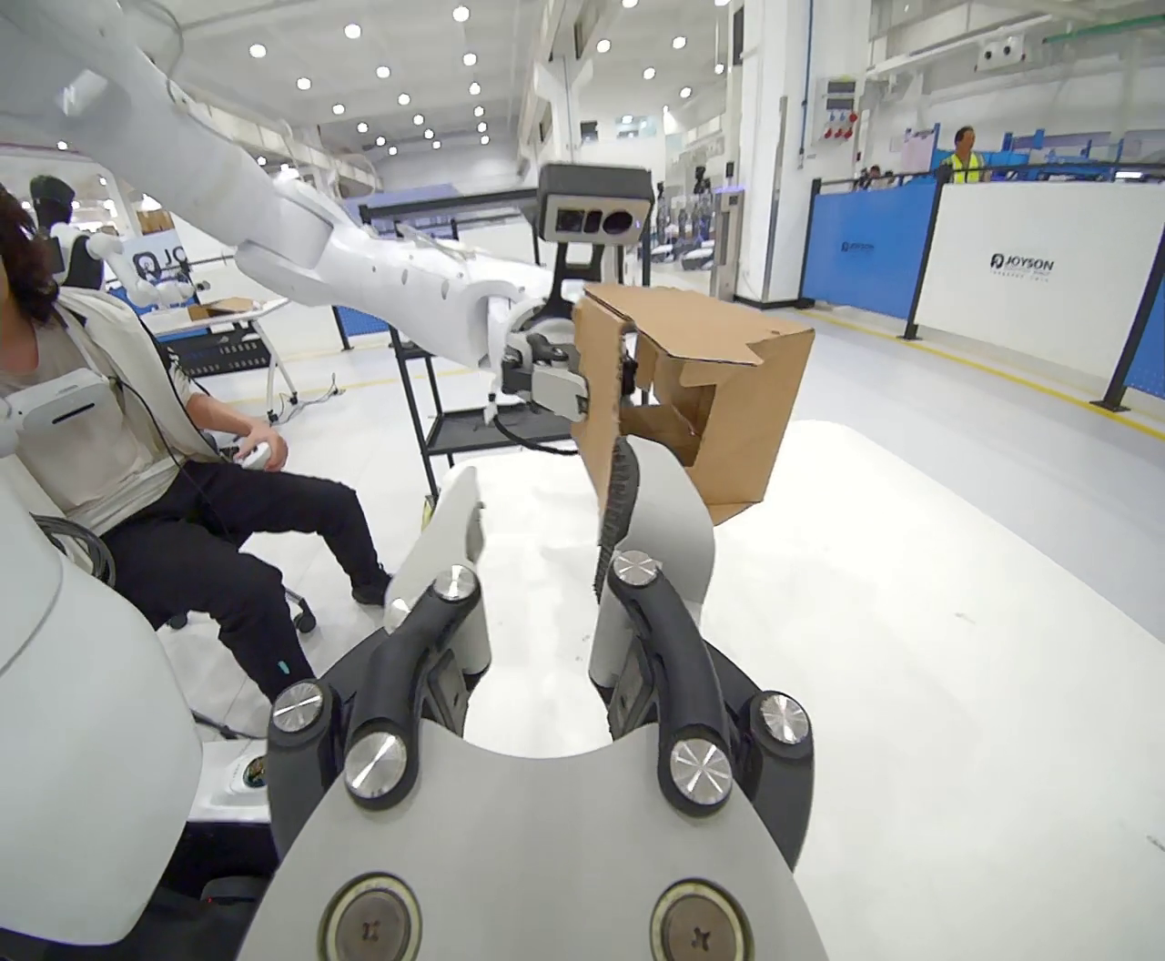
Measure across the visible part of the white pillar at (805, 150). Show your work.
True span ≈ 87.0 cm
Edge pixels: (740, 147), (853, 153)
Span in pixels = √((853 − 740)² + (153 − 147)²) = 113 px
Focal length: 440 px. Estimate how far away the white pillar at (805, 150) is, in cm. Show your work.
Distance from the camera = focal length × true span ÷ span in pixels = 440 × 87.0 ÷ 113 = 338.8 cm
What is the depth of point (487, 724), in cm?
29.9
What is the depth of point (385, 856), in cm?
4.9
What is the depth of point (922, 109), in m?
3.688
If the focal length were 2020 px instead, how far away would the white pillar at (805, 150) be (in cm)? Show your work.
Distance from the camera = focal length × true span ÷ span in pixels = 2020 × 87.0 ÷ 113 = 1555.2 cm
